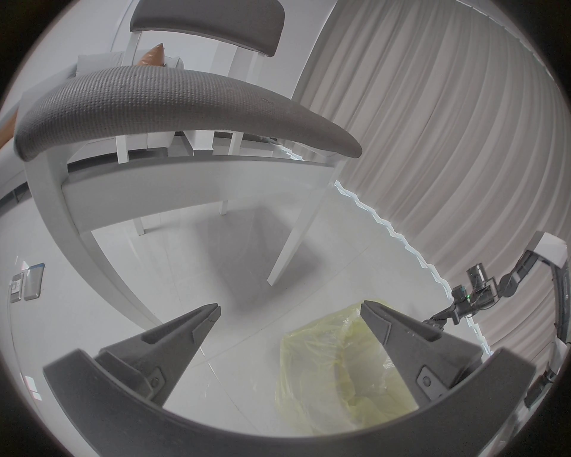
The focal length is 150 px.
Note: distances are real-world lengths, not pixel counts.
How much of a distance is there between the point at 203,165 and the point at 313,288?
1.705ft

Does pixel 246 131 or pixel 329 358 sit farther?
pixel 329 358

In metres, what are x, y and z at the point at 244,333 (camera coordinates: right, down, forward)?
(-0.109, 0.267, 0.346)

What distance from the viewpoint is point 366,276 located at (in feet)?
2.190

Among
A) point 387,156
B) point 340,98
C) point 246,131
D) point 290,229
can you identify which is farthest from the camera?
point 340,98

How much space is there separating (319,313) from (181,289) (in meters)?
0.426

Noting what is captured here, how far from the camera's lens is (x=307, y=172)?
20.1cm

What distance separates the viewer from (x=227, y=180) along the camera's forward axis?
13.0 cm

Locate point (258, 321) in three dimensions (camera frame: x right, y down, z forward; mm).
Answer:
(-75, 252, 384)

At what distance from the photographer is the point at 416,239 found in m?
1.052

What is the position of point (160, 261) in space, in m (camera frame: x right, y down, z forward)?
(-0.391, 0.099, 0.390)

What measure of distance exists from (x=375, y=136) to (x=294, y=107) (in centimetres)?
146.2

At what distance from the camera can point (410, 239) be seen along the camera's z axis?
43.28 inches

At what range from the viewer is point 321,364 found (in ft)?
0.521

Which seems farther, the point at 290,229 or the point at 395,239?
the point at 395,239

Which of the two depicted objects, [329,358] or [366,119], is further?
[366,119]

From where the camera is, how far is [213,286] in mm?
410

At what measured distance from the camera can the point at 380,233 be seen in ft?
3.601

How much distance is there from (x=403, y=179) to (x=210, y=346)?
1.556 metres

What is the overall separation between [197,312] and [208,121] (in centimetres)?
10.8

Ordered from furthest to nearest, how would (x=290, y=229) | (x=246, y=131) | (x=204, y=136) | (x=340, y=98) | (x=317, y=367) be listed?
(x=340, y=98)
(x=204, y=136)
(x=290, y=229)
(x=317, y=367)
(x=246, y=131)

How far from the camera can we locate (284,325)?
15.58 inches

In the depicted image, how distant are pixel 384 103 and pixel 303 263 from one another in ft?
5.116
